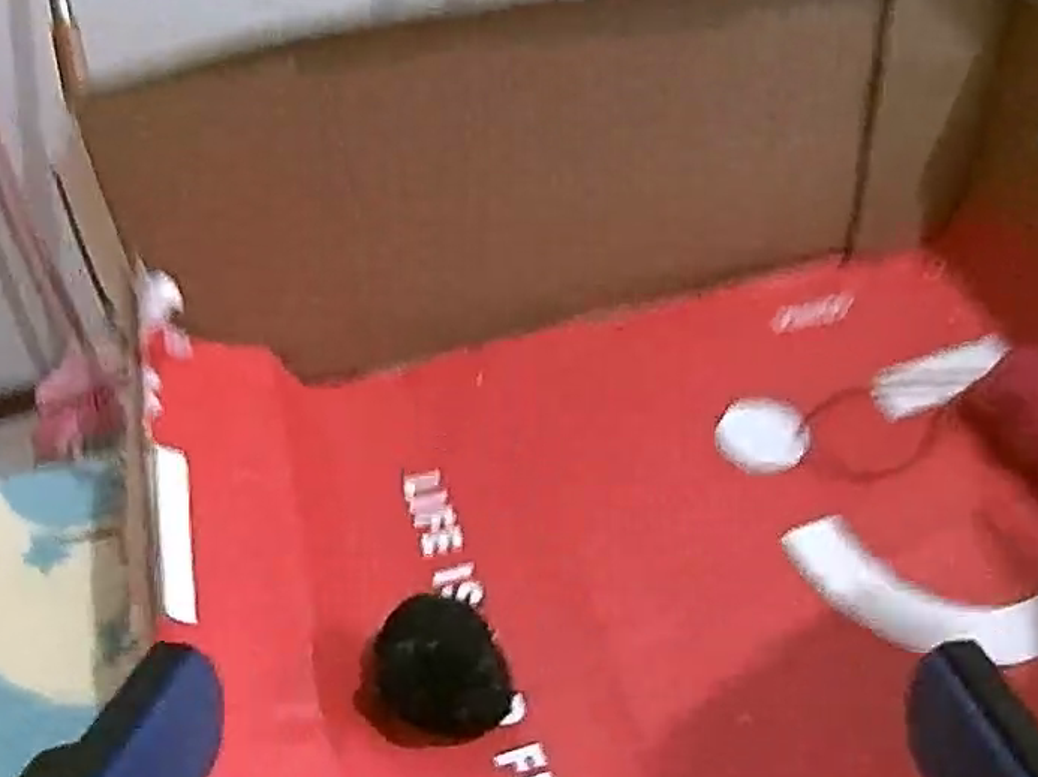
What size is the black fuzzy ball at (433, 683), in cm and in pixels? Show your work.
Real size ≈ 4.1 cm
Edges: (395, 607), (463, 743)
Size in pixels = √((463 - 395)² + (743 - 607)²) = 152 px
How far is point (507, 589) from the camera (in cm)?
27.7
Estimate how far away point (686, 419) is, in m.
0.324
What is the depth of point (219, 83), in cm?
24.6
